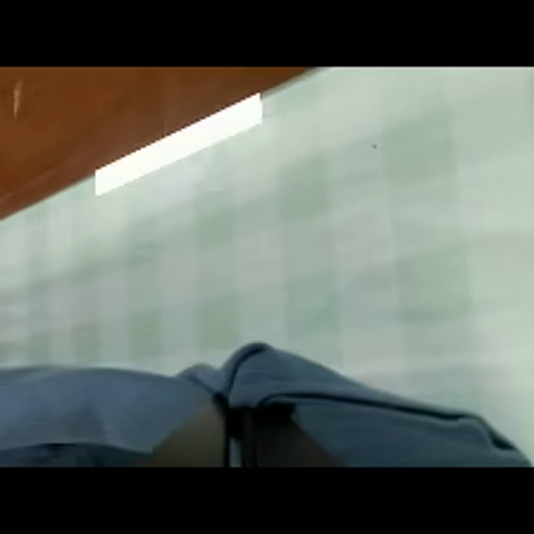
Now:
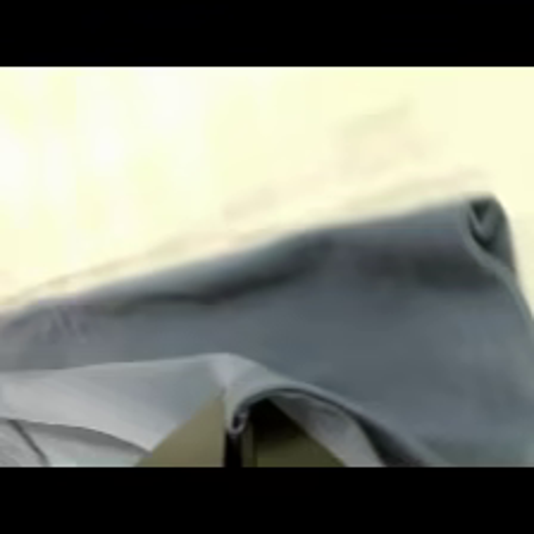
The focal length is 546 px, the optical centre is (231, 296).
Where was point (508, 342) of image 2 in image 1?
out of view
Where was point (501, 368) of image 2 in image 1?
out of view
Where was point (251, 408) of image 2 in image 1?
on the gripper
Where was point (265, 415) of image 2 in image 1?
on the gripper
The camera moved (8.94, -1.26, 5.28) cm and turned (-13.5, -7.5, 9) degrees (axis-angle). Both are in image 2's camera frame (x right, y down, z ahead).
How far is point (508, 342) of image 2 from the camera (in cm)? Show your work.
Same point in image 1: out of view, so can't triangulate
Estimated depth ≈ 21.2 cm
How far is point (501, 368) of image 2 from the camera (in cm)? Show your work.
Same point in image 1: out of view, so can't triangulate
Estimated depth ≈ 21.5 cm
